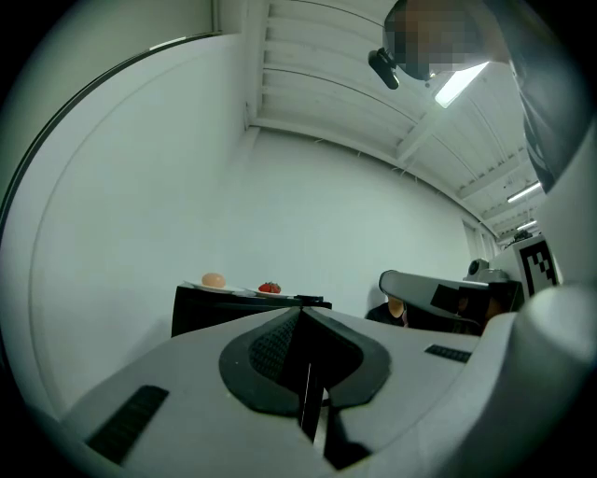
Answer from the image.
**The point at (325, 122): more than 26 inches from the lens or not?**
Yes

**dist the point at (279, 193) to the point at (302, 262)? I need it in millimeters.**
Approx. 646 millimeters

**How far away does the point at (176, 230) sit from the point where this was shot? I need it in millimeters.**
Approx. 638 millimeters

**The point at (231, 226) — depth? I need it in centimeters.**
Approx. 108.1 centimeters

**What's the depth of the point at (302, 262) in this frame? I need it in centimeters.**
Approx. 111.2 centimeters

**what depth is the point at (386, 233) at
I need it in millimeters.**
Approx. 1338 millimeters

